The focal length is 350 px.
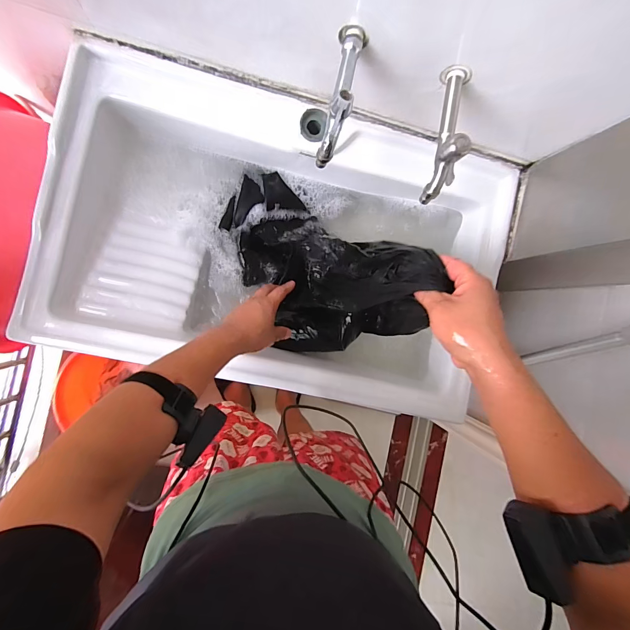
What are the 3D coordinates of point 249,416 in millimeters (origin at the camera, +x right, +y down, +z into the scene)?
(-157, 241, 828)

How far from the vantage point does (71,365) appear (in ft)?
3.256

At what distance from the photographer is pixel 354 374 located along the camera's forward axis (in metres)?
0.734

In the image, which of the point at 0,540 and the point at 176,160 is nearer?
the point at 0,540

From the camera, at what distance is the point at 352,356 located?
29.00 inches

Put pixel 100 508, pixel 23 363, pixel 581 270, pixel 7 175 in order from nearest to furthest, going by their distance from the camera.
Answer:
1. pixel 100 508
2. pixel 7 175
3. pixel 581 270
4. pixel 23 363

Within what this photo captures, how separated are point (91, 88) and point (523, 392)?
2.485 ft

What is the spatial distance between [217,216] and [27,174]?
14.67 inches

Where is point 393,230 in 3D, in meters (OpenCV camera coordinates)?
(0.169, -0.183, 0.746)

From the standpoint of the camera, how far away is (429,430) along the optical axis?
153.6 cm

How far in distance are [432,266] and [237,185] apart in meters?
0.464

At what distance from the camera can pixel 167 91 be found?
2.147 ft

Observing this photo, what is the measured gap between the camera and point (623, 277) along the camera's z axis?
657 mm

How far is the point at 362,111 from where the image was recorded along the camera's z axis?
60.1cm

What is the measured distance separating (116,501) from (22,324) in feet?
1.342

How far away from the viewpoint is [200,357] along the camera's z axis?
42.3 centimetres

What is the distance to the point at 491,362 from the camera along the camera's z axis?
1.066 feet

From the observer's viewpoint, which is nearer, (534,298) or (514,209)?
(514,209)

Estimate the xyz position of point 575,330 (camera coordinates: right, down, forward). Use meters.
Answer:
(0.562, 0.032, 0.768)

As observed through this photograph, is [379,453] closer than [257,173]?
No

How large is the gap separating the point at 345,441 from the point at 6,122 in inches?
38.34

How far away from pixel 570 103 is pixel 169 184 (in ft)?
2.388

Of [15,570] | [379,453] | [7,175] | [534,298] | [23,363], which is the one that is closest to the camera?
[15,570]
